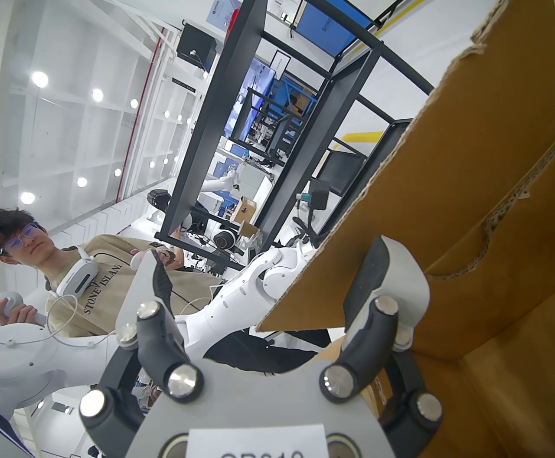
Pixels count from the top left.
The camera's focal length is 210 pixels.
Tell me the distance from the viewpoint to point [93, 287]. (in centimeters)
Roughly 80.9 cm
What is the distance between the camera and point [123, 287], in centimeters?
Roughly 82.0 cm
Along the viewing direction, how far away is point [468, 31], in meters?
Roughly 1.148 m
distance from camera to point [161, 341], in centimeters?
Roughly 7.3 cm
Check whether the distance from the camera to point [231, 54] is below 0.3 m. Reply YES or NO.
NO
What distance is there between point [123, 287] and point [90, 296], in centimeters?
Roughly 11.5 cm
